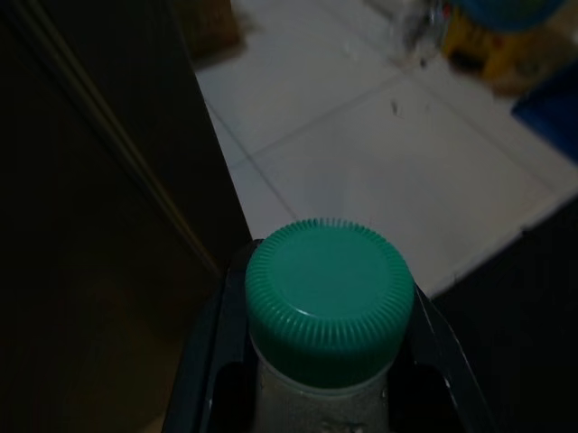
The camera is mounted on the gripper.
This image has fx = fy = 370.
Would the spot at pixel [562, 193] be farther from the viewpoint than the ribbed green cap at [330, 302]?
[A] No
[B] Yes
B
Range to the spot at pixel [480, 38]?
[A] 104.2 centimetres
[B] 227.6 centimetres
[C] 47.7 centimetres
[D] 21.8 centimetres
A
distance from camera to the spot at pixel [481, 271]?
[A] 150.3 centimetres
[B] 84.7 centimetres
B
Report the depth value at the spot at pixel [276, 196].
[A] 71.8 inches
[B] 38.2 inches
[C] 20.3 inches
B
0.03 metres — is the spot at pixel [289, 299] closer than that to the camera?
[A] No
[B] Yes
A
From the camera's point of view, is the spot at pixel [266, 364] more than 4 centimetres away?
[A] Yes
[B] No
A
